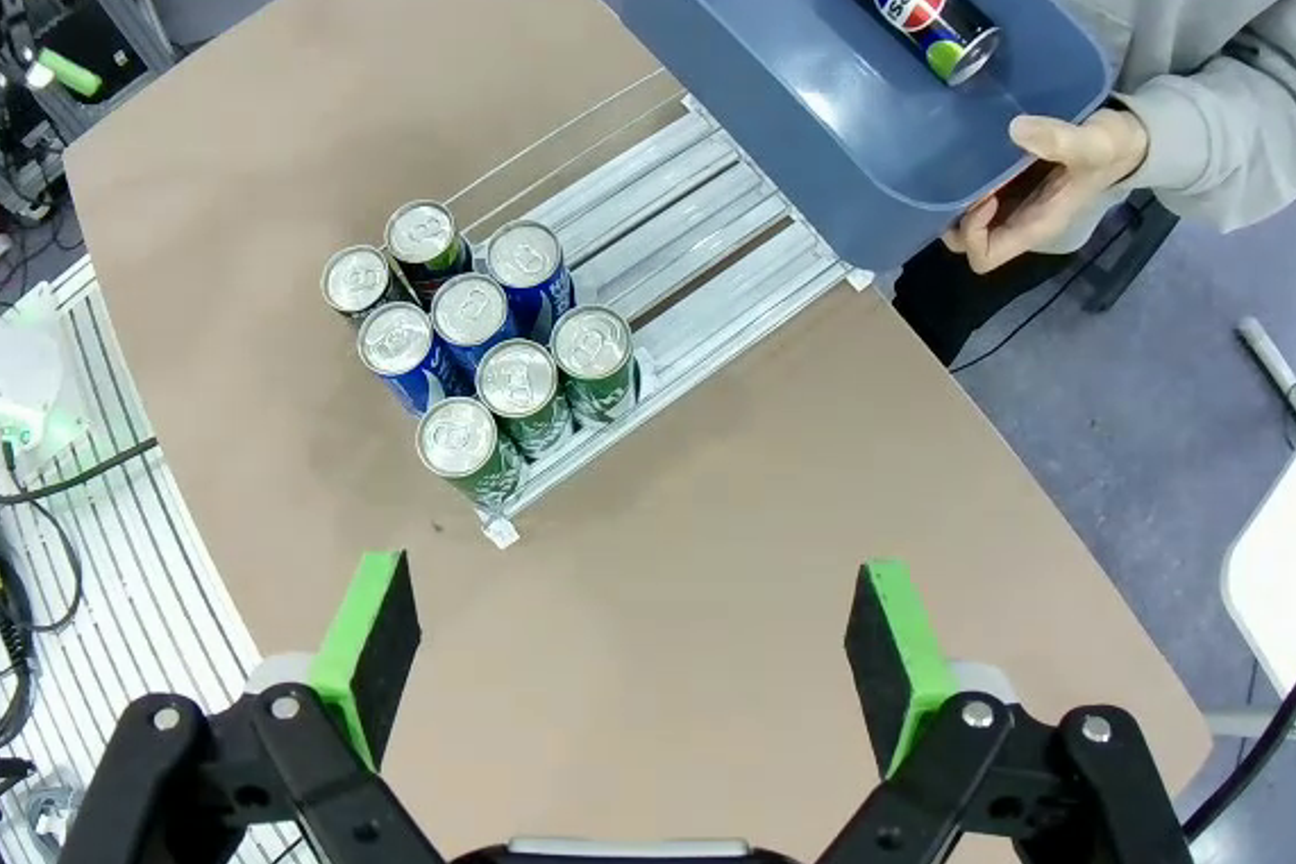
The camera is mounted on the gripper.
For my lab report, what is the width of the slim green aluminium beverage can at [591, 345]? In cm, please.
Answer: roughly 4 centimeters
Camera distance of the slim green aluminium beverage can at [591, 345]? In cm, please.
Answer: roughly 52 centimeters
